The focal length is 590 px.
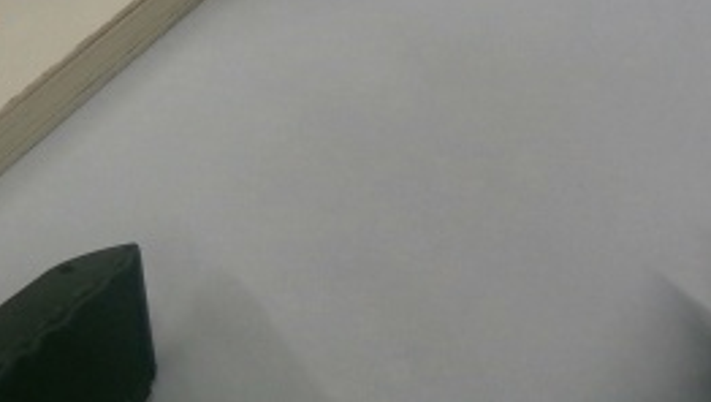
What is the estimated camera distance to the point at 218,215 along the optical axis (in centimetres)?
10.9

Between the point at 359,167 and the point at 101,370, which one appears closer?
the point at 101,370

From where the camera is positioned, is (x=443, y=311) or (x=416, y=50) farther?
(x=416, y=50)

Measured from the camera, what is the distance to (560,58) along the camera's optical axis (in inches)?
4.90

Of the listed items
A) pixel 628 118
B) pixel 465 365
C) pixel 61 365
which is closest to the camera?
pixel 61 365

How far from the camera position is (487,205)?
0.353ft

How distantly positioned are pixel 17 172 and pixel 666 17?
5.46 inches

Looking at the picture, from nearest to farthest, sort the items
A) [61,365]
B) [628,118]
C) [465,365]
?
1. [61,365]
2. [465,365]
3. [628,118]

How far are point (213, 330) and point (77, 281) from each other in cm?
3.0

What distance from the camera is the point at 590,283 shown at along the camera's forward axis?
0.10 metres

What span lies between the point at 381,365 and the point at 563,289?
0.03 meters

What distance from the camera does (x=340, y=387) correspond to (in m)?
0.09

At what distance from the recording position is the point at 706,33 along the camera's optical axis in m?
0.13

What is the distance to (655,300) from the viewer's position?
9.7 centimetres

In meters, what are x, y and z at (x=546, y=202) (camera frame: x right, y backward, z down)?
(0.035, -0.107, 0.000)

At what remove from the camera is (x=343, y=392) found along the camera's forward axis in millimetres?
92

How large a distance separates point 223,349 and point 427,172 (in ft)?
0.16

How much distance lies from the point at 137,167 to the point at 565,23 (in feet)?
0.31

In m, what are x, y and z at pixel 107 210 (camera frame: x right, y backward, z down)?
(-0.045, -0.110, 0.002)

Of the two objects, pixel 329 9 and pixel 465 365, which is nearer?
pixel 465 365

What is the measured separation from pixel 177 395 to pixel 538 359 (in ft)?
0.19

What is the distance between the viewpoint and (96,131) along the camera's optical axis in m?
0.12

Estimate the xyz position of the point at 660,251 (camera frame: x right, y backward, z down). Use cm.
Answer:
(5.4, -10.1, 0.9)
